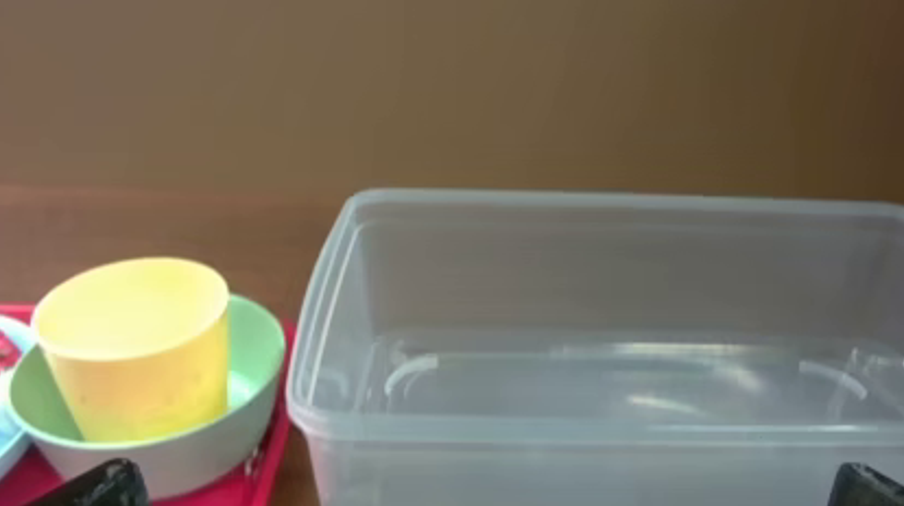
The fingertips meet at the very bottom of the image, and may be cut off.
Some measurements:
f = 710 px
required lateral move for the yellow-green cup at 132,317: left
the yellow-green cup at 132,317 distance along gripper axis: 20.6 cm
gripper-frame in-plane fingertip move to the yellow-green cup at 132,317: left 16.4 cm / down 9.6 cm
